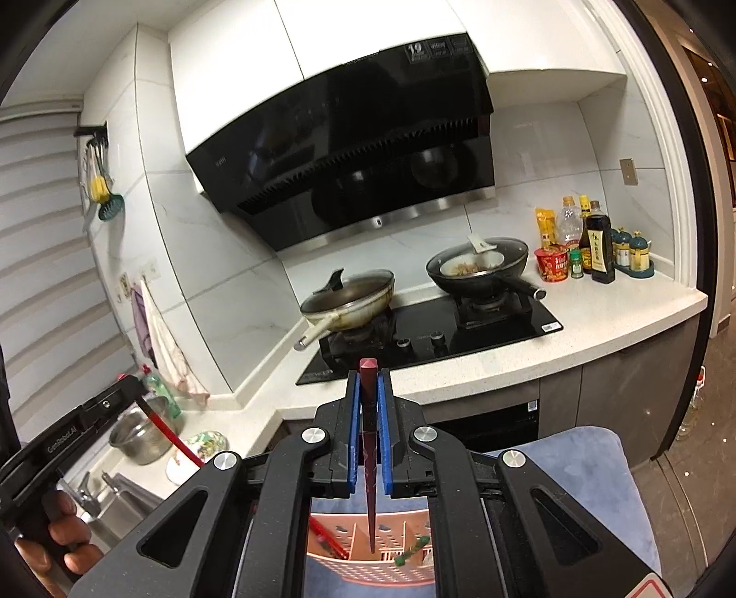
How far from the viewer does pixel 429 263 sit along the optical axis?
0.895 metres

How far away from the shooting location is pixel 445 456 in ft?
0.216

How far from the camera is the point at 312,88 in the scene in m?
0.557

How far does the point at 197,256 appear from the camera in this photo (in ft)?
2.405

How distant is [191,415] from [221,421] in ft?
0.655

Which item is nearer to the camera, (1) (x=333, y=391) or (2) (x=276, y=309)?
(1) (x=333, y=391)

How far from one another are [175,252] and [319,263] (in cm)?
62.5

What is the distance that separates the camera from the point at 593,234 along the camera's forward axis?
0.678 meters

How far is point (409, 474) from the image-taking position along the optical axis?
0.212 ft

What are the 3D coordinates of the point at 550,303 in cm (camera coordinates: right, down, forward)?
(54.7, -1.8, 74.1)

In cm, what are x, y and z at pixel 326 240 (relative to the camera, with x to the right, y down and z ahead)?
(-16.6, -26.5, 107.5)

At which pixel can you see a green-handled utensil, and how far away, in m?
(411, 552), 0.277 m

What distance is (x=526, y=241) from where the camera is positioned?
98.4 centimetres

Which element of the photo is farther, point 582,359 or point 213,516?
point 582,359

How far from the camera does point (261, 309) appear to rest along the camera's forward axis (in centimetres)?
99.2

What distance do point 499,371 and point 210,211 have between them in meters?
0.973

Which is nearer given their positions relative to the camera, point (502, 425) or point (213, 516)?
point (213, 516)

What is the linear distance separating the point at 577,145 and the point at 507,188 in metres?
0.405

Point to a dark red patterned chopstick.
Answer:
[370, 460]
